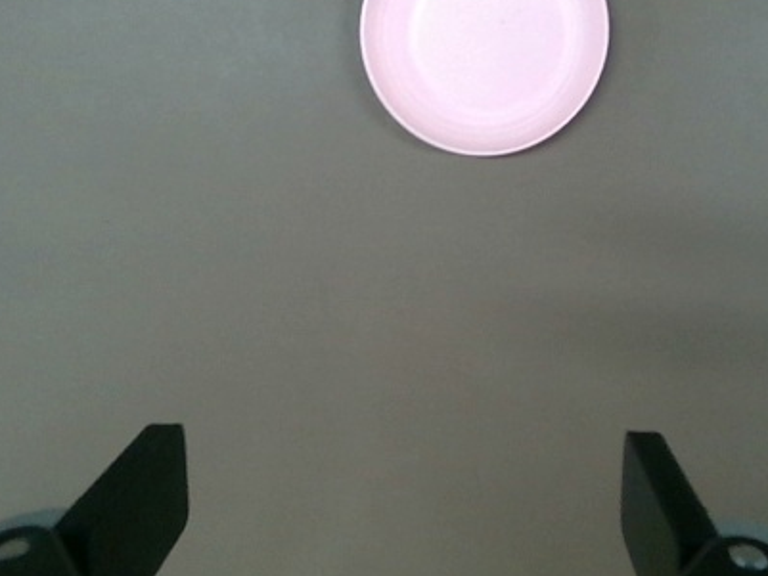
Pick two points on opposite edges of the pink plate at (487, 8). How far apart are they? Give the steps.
Physical size ≈ 20.0 cm
Edges: (361, 29), (608, 29)
Size in pixels = 608 - 361 = 247 px
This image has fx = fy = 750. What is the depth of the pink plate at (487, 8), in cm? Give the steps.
Depth = focal length × physical size / size in pixels = 750 × 20.0 / 247 = 60.7 cm
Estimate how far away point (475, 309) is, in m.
0.641
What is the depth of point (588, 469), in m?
0.651
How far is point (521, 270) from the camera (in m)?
0.636
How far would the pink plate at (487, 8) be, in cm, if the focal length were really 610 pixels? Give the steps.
Depth = focal length × physical size / size in pixels = 610 × 20.0 / 247 = 49.4 cm
